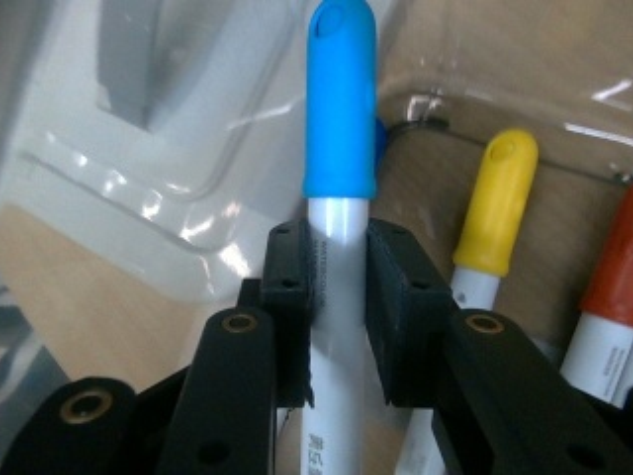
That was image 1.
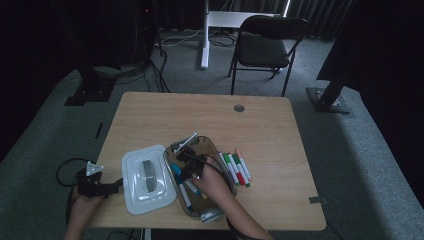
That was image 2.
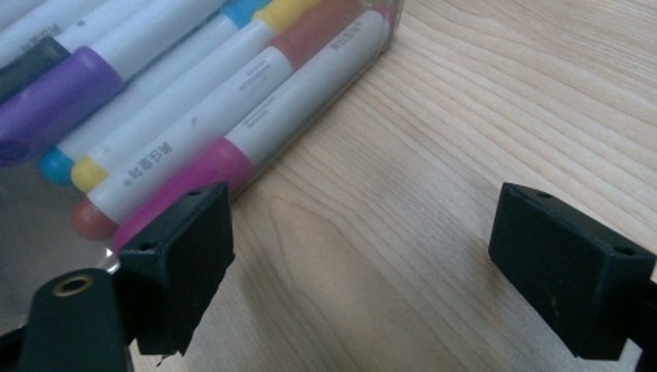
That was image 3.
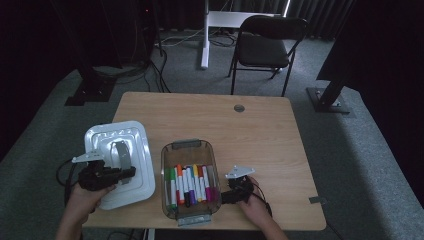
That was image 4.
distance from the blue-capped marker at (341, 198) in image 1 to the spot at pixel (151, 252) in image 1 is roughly 11.2 cm
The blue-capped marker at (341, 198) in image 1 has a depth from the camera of 10.1 cm.
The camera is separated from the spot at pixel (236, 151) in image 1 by 17.3 cm.
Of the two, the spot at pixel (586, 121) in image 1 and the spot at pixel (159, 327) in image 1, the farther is the spot at pixel (159, 327) in image 1.
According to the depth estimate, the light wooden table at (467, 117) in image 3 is 13.1 cm from the camera.
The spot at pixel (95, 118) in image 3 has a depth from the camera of 11.6 cm.
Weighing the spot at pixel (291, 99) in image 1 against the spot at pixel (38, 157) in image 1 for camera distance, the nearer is the spot at pixel (291, 99) in image 1.
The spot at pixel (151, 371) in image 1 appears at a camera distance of 18.7 cm.
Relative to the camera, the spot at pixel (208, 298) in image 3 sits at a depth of 7.9 cm.
